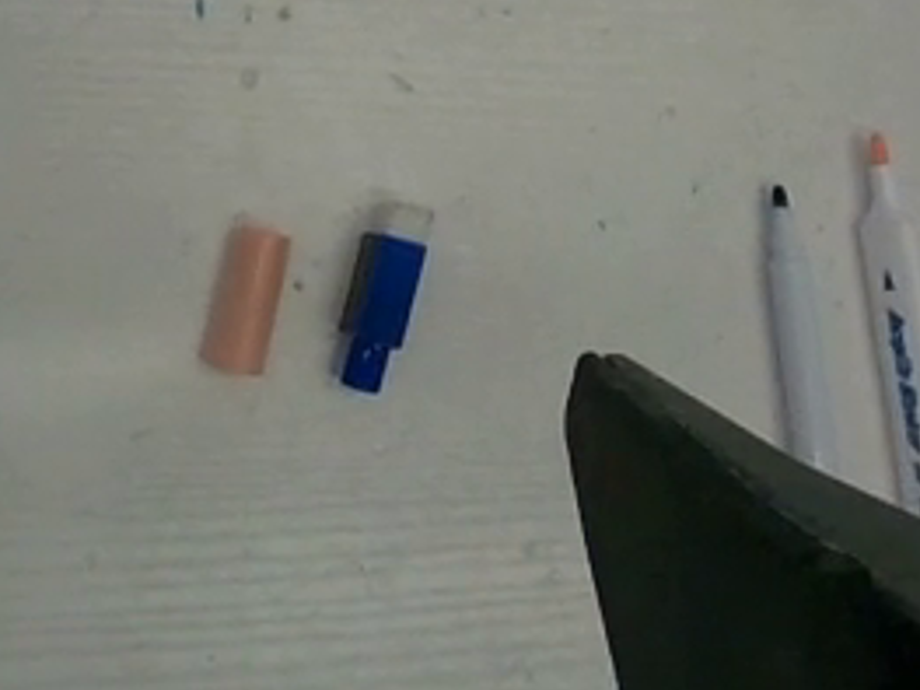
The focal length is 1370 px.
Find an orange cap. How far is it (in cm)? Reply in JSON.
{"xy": [243, 295], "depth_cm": 28.9}
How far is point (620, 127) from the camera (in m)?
0.308
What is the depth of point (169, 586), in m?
0.286
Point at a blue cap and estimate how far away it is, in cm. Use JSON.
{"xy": [383, 302], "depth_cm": 28.6}
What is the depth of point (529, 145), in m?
0.304
